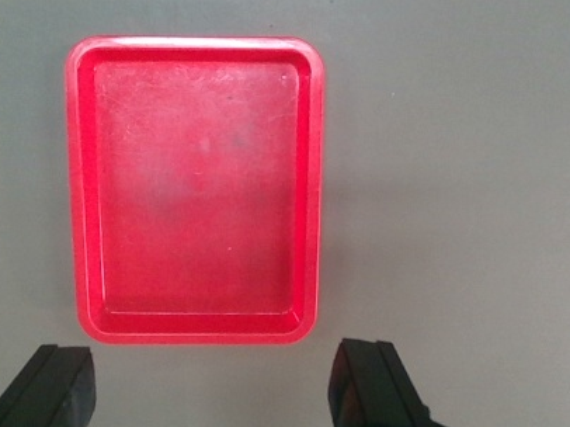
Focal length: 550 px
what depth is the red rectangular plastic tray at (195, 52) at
54.9 centimetres.
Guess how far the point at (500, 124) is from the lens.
The camera is 60.6 centimetres from the point at (500, 124).
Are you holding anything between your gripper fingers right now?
No, nothing is held.
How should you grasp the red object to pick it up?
Pinch it by its raised rim.
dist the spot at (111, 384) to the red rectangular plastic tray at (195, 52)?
My estimate is 40.0 centimetres.
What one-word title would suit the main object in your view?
Tray
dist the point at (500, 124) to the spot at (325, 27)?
That's roughly 22.1 centimetres.
